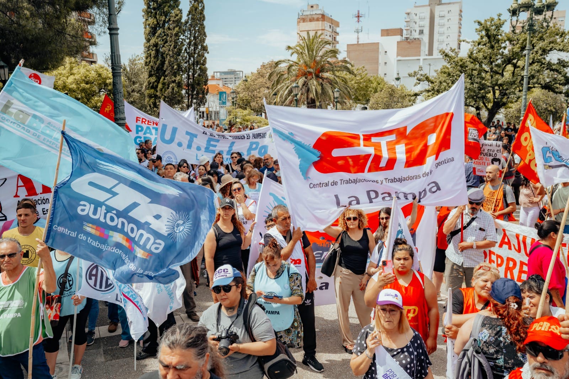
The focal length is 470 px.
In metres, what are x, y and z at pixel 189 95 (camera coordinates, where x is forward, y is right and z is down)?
(43.09, -8.74, -8.64)

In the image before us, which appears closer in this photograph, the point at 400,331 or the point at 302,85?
the point at 400,331

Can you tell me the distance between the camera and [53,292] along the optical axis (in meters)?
4.47

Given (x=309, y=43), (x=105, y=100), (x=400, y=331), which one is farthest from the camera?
(x=309, y=43)

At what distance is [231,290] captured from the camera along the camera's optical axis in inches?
133

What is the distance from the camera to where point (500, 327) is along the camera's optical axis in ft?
11.1

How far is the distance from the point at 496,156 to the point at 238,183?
23.4 feet

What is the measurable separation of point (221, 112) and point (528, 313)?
6034 cm

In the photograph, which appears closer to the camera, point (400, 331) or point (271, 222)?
point (400, 331)

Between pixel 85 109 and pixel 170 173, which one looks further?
pixel 170 173

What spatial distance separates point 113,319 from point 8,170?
7.59ft

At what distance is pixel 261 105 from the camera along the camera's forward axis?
190 feet

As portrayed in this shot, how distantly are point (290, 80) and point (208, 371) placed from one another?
3827 centimetres

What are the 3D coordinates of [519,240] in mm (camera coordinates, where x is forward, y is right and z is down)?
(5832, 2924, 630)

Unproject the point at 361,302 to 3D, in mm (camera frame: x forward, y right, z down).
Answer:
(5551, 907, 1336)

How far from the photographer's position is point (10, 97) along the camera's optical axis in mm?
4691

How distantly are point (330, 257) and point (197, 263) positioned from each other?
2846 millimetres

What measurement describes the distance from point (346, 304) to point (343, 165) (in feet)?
5.85

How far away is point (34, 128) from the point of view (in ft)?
15.7

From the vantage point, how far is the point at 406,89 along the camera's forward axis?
76.5 m

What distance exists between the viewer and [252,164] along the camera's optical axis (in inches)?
394

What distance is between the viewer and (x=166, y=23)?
39.5m

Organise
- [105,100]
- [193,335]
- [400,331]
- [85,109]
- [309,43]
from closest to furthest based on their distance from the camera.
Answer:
[193,335] → [400,331] → [85,109] → [105,100] → [309,43]
